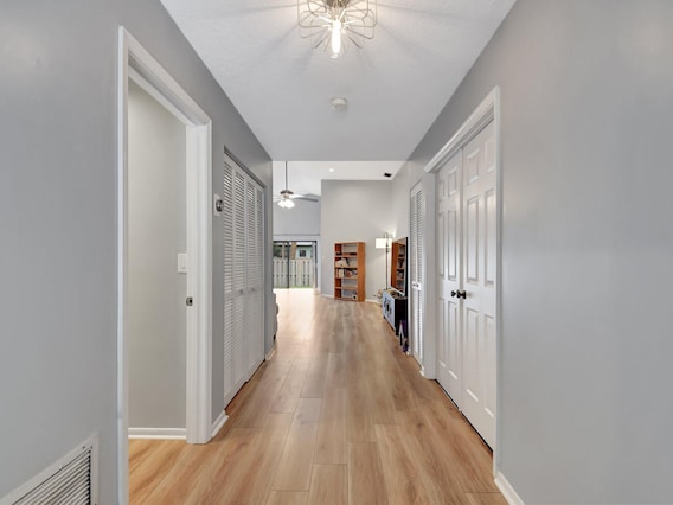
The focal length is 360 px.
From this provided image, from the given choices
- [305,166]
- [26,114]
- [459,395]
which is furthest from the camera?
[305,166]

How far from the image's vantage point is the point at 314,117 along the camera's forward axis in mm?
3319

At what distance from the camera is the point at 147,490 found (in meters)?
1.91

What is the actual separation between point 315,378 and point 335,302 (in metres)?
6.00

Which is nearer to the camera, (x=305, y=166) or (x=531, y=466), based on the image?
(x=531, y=466)

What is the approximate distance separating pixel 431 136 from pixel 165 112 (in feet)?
7.61

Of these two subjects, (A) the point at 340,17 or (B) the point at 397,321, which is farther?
(B) the point at 397,321

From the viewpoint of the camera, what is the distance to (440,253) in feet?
11.6

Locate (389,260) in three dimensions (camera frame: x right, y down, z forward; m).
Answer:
(1.42, 0.21, 9.75)

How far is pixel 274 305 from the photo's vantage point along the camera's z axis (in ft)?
16.1

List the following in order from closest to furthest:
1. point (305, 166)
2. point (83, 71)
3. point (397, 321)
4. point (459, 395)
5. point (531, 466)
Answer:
point (83, 71), point (531, 466), point (459, 395), point (397, 321), point (305, 166)

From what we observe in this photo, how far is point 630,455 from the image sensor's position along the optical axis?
3.47ft

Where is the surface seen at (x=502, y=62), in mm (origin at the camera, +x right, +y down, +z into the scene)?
(882, -1008, 1917)

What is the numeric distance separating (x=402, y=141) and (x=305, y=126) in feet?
3.69

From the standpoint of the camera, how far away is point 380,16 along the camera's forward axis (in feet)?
6.21

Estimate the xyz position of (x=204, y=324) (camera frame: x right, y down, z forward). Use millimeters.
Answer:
(-867, 471, 2378)

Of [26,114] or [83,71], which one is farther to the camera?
[83,71]

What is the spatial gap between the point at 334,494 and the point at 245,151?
9.33ft

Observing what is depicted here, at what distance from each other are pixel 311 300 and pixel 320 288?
1.18m

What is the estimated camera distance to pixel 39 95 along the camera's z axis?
1.05 metres

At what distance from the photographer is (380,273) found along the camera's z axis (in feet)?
32.7

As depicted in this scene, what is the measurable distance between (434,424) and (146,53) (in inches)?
113

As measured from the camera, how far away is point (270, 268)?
15.1 feet
